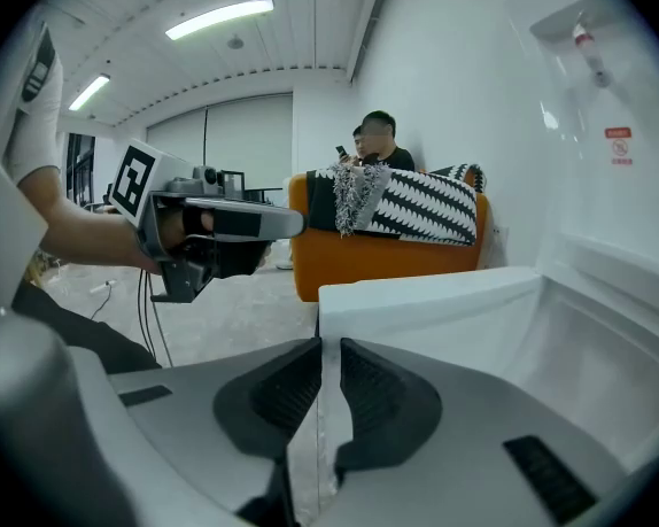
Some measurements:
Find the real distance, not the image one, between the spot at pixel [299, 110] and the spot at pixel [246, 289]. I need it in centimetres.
295.5 cm
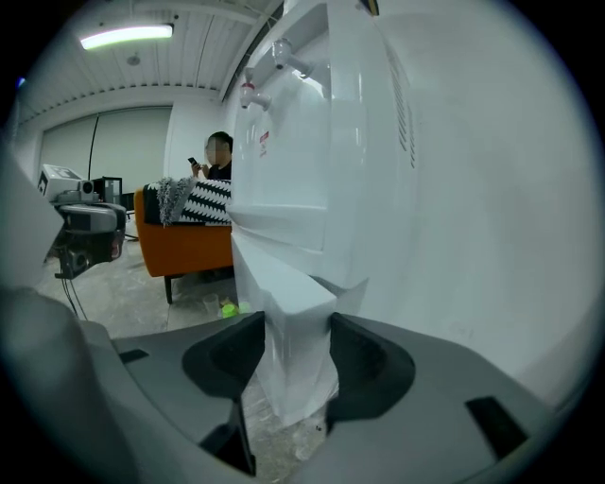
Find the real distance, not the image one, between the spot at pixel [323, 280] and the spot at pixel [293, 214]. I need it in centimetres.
6.3 cm
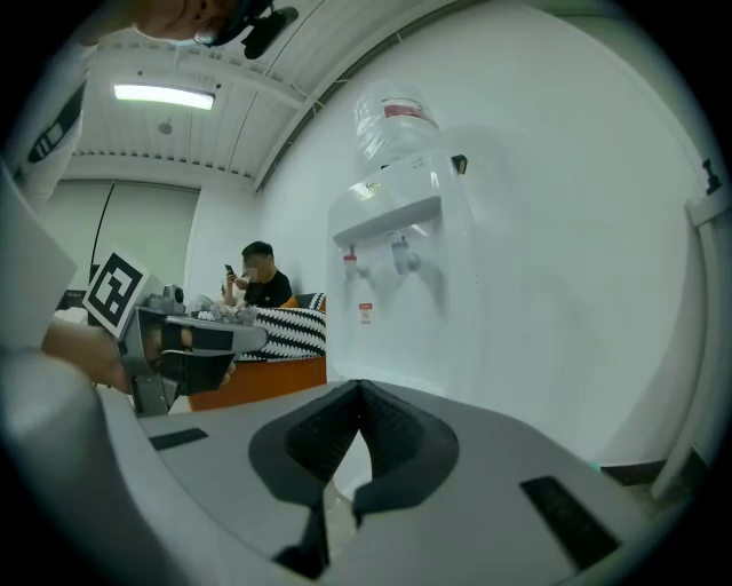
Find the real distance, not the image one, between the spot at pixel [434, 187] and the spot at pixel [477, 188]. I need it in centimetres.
35.4 cm
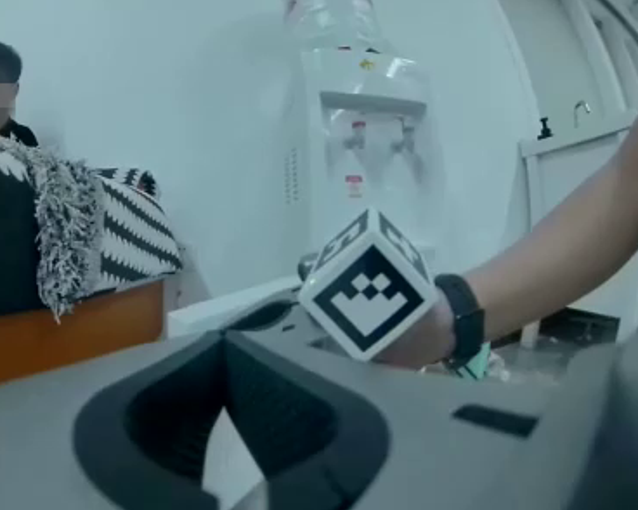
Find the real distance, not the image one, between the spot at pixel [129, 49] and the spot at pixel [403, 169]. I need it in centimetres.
96.3 cm
